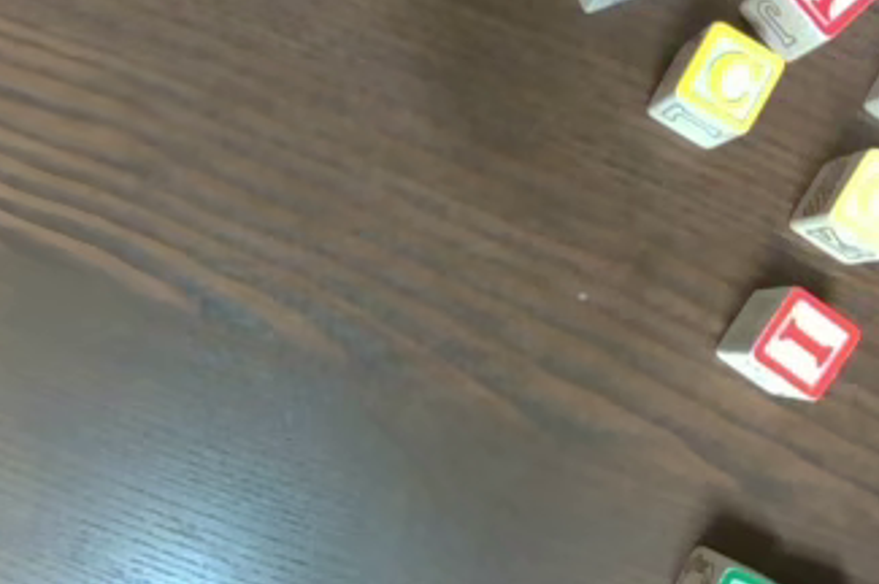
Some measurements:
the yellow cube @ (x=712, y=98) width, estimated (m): 0.035
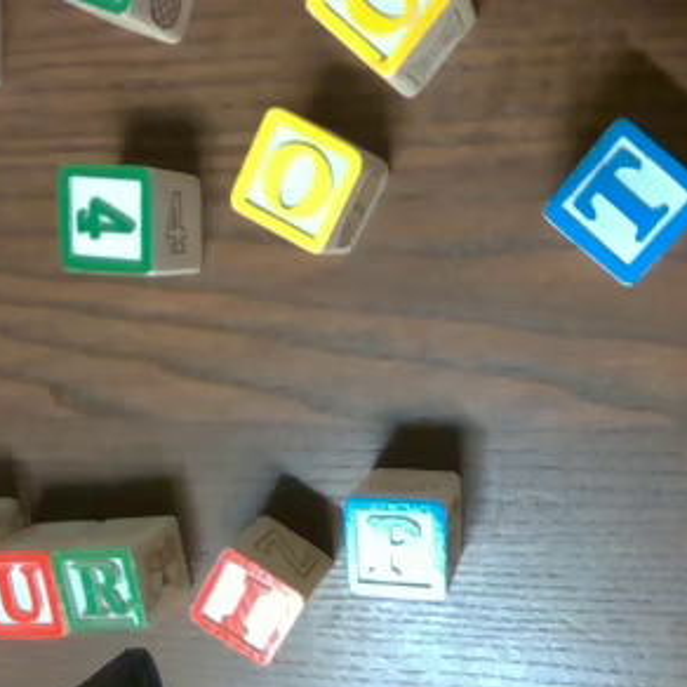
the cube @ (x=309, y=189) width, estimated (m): 0.037
